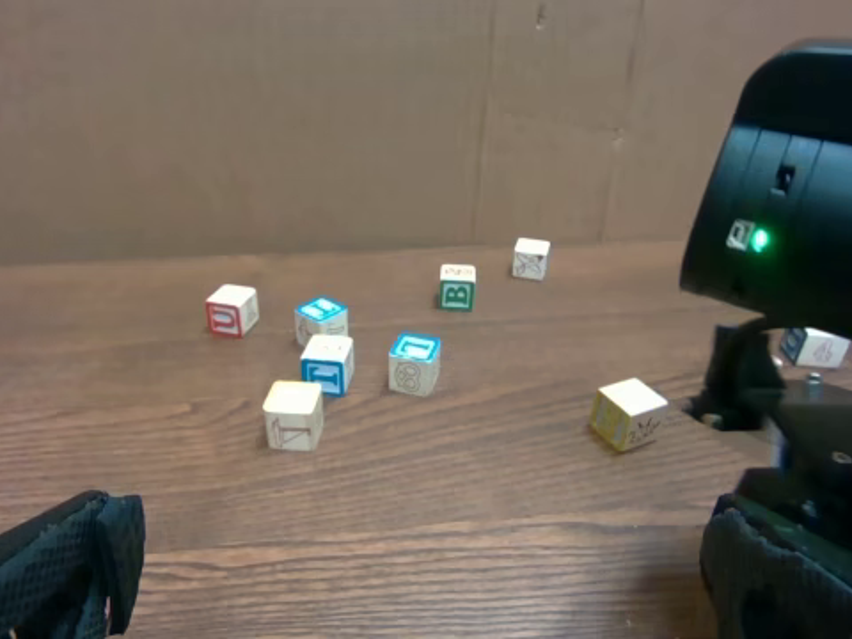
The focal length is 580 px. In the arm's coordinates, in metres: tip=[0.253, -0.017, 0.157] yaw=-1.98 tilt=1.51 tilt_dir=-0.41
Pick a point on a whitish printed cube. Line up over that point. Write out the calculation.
Whitish printed cube: at (629, 410)
Spot straight below the gripper: below the image
Error right in the image ≈ 0.140 m
Error up in the image ≈ 0.205 m
Image right, in the arm's axes = (cos(yaw), sin(yaw)) = (cos(-1.98), sin(-1.98)) = (-0.398, -0.917)
Image up, in the arm's axes = (-sin(yaw), cos(yaw)) = (0.917, -0.398)
Move = error right * image right + error up * image up = 0.140 * (-0.398, -0.917) + 0.205 * (0.917, -0.398) = (0.132, -0.210) m
New position = tip + move = (0.253, -0.017) + (0.132, -0.210) = (0.385, -0.227) m
Length of the move = sqrt(0.132^2 + (-0.210)^2) = 0.248 m
Lined up already (within 0.02 m)? 0.248 >= 0.02, so no
